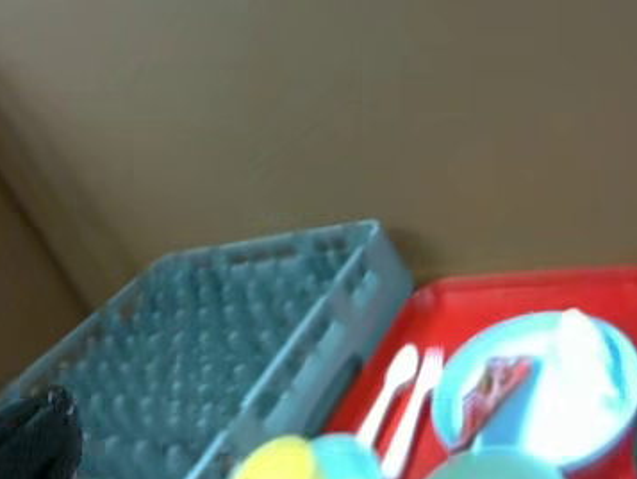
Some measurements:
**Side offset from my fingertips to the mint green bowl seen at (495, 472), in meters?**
right: 0.104

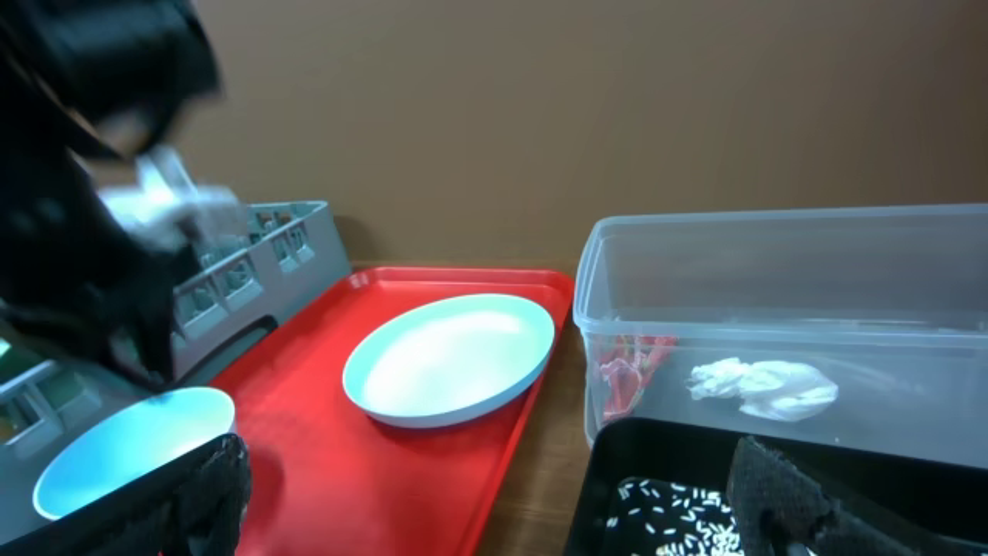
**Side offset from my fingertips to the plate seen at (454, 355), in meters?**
left: 0.034

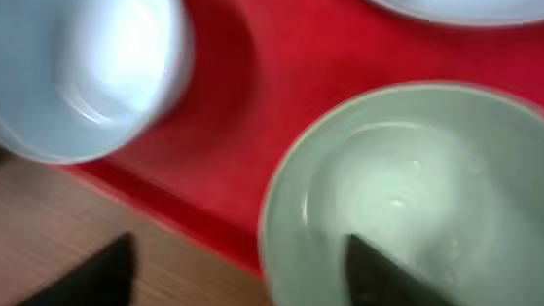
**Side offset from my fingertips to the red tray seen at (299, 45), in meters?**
right: 0.030

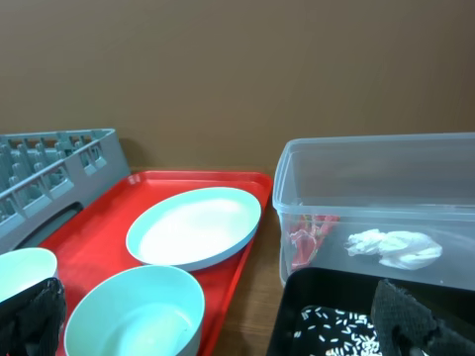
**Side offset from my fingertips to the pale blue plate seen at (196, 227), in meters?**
left: 0.034

